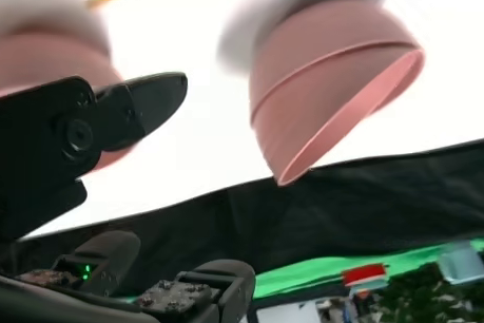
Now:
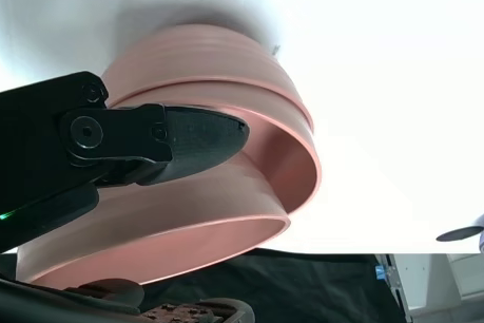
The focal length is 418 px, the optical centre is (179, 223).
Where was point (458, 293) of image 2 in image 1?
out of view
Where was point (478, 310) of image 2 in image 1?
out of view
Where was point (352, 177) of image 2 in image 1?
[461, 70]
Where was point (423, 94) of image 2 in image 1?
out of view
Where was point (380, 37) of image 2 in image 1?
out of view
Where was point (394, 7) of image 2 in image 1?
out of view
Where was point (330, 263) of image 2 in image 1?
[444, 156]
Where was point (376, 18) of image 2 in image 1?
out of view
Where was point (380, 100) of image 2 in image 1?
out of view
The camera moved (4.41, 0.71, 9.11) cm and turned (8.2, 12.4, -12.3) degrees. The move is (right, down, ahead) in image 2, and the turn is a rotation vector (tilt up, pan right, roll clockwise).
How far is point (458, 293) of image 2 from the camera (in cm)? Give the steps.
Same point in image 1: out of view, so can't triangulate
Depth by eye ≈ 175.1 cm
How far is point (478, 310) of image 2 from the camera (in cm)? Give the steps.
Same point in image 1: out of view, so can't triangulate
Depth by eye ≈ 169.6 cm
